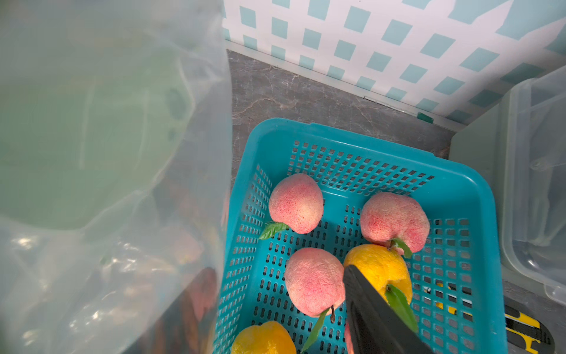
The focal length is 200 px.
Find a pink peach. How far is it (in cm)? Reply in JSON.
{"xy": [295, 201], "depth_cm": 23.5}
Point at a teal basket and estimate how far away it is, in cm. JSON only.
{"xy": [356, 166], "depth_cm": 24.7}
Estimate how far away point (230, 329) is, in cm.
23.0
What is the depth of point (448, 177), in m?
0.225
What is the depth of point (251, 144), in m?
0.215
